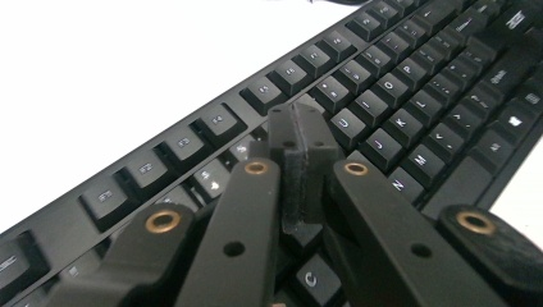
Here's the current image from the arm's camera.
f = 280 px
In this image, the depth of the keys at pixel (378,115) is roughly 13.8 cm.
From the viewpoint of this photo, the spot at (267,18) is 20.0 cm away.
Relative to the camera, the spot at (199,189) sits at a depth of 11.5 cm.
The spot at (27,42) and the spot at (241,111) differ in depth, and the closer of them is the spot at (241,111).
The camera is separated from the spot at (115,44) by 17.6 cm.
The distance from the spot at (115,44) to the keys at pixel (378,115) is 16.5 cm.
